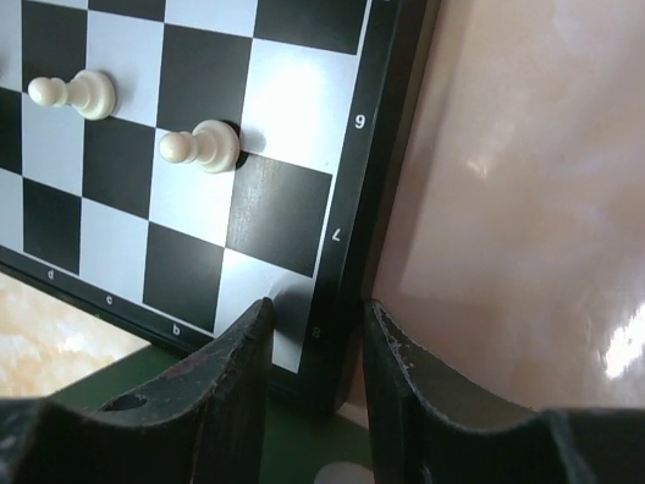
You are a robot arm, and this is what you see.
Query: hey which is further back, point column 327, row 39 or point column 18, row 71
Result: point column 18, row 71
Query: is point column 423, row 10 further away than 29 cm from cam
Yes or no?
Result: No.
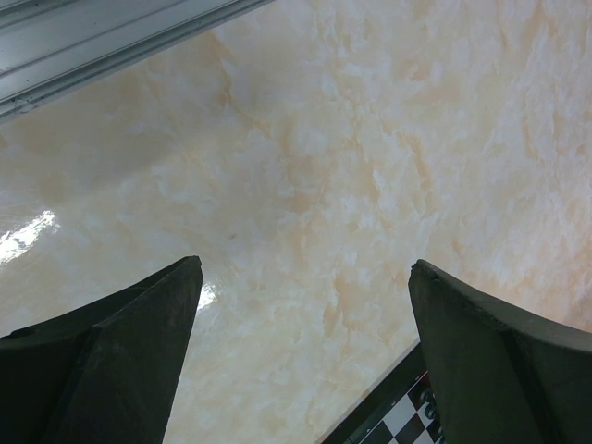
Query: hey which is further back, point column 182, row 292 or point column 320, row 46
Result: point column 320, row 46
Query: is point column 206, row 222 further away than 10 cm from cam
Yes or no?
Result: Yes.
